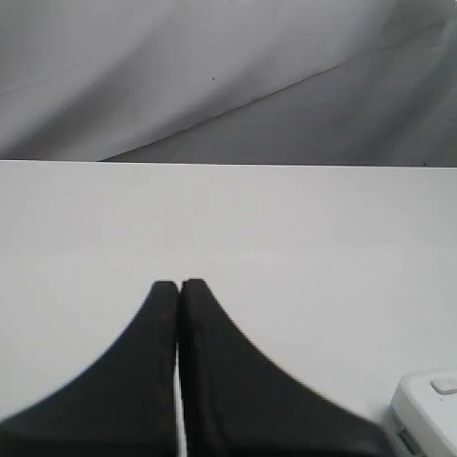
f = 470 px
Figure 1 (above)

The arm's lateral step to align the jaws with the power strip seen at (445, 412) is 16.2 centimeters to the right.
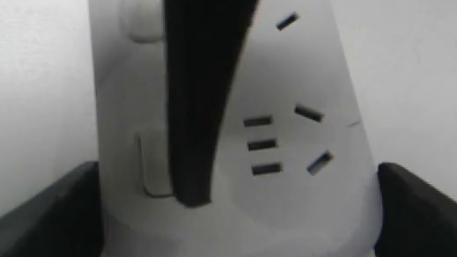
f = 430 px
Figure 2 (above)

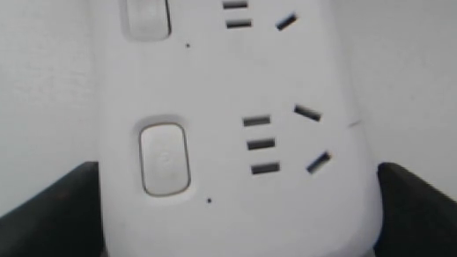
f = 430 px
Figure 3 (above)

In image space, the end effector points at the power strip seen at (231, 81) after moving up.
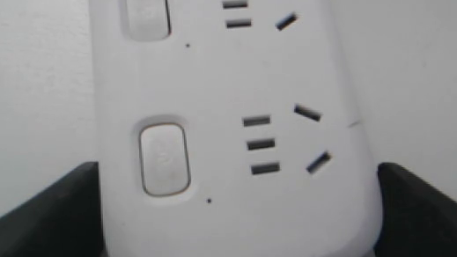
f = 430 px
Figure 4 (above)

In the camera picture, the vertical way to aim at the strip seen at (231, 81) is up.
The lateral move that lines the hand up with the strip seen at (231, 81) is 0.3 centimeters to the left.
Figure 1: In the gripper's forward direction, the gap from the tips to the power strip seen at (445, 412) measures 12.6 centimeters.
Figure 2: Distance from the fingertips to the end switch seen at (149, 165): 3.2 centimeters.
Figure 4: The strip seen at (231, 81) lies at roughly 10.6 centimeters from the camera.
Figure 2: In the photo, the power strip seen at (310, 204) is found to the right of the gripper.
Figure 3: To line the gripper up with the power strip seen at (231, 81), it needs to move 0.3 centimeters to the left.
